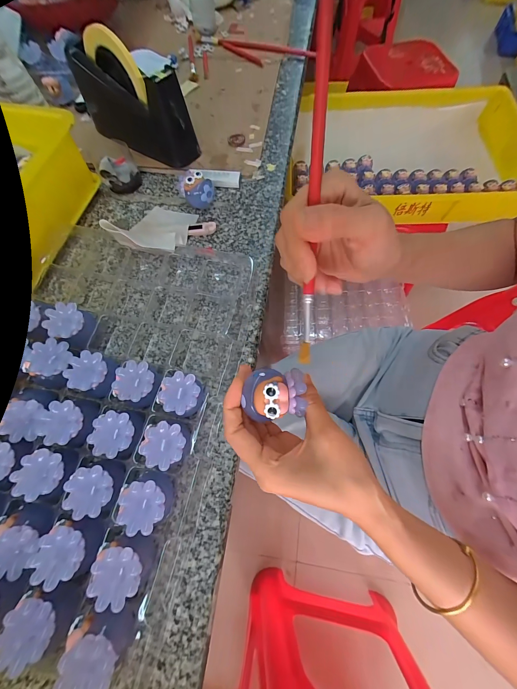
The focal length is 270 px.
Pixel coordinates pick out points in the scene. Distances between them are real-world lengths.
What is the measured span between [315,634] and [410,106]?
5.534 feet

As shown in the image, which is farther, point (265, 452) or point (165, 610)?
point (165, 610)

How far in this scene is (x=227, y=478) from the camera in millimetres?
264

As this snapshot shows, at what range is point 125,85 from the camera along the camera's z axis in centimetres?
38.6

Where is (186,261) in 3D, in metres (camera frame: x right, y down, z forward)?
(-0.096, -0.110, 0.361)

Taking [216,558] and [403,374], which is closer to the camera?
[216,558]

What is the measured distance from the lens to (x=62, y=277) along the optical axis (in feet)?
1.18

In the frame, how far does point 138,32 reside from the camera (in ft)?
2.18

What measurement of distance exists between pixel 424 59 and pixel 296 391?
4.400ft

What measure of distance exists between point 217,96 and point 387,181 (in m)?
0.44

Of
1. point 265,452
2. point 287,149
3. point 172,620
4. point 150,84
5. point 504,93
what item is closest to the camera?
point 265,452

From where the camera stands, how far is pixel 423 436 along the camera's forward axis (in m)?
0.30

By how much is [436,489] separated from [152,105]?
23.28 inches

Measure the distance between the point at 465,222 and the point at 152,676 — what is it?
0.95 metres

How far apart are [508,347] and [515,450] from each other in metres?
0.08

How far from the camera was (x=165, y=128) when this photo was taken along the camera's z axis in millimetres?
398

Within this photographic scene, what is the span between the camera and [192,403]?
250 mm

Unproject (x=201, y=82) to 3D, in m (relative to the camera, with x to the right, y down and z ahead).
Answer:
(-0.109, -0.503, 0.520)

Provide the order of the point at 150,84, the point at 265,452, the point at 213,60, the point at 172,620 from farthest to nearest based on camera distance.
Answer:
the point at 213,60 → the point at 150,84 → the point at 172,620 → the point at 265,452

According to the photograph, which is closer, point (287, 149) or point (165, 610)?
point (165, 610)

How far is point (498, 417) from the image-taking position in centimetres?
22.9

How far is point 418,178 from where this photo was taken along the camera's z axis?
2.279 ft

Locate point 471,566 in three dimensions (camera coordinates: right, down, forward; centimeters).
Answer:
(16.6, 17.3, 21.1)
